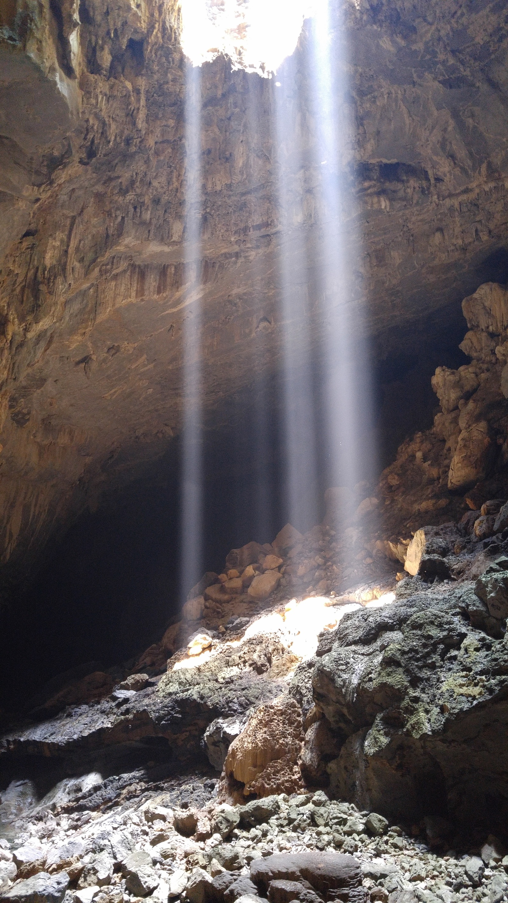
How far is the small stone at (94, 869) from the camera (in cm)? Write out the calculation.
Endpoints: (105, 851), (87, 887)
Actual span: about 26.4 cm
Span in the image = sqrt((105 - 87)^2 + (887 - 851)^2) = 40 px
Focal length: about 600 px
Distance from the camera = focal length * actual span / span in the image = 600 * 26.4 / 40 = 396.0 cm
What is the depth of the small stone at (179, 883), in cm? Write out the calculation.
Endpoints: (180, 869), (174, 896)
Actual span: about 16.2 cm
Span in the image = sqrt((180 - 174)^2 + (896 - 869)^2) = 28 px
Distance from the camera = focal length * actual span / span in the image = 600 * 16.2 / 28 = 347.1 cm
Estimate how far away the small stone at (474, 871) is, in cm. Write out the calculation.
Endpoints: (475, 855), (475, 886)
Actual span: about 15.4 cm
Span in the image = 886 - 855 = 31 px
Distance from the camera = focal length * actual span / span in the image = 600 * 15.4 / 31 = 298.1 cm
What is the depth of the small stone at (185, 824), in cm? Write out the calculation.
Endpoints: (189, 808), (189, 836)
Actual span: about 21.8 cm
Span in the image = 836 - 808 = 28 px
Distance from the camera = focal length * actual span / span in the image = 600 * 21.8 / 28 = 467.1 cm
